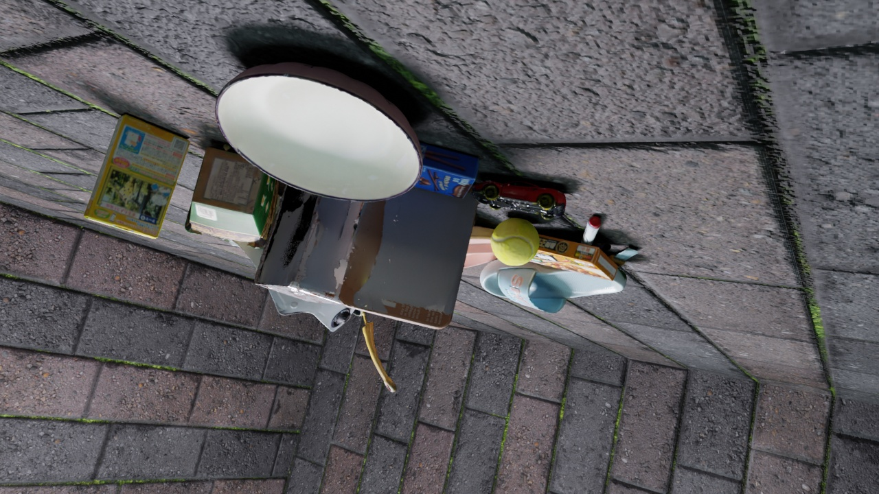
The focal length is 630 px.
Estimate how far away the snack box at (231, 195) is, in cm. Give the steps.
Endpoints: (229, 149), (208, 234)
True size: about 12.1 cm
Size in pixels = sqrt((229 - 208)^2 + (234 - 149)^2) = 88 px
Depth = focal length * true size / size in pixels = 630 * 12.1 / 88 = 86.6 cm
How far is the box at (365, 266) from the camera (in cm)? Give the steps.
Endpoints: (273, 224), (463, 266)
True size: about 23.3 cm
Size in pixels = sqrt((463 - 273)^2 + (266 - 224)^2) = 195 px
Depth = focal length * true size / size in pixels = 630 * 23.3 / 195 = 75.3 cm
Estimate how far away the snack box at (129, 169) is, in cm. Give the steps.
Endpoints: (155, 124), (119, 229)
True size: about 14.4 cm
Size in pixels = sqrt((155 - 119)^2 + (229 - 124)^2) = 111 px
Depth = focal length * true size / size in pixels = 630 * 14.4 / 111 = 81.7 cm
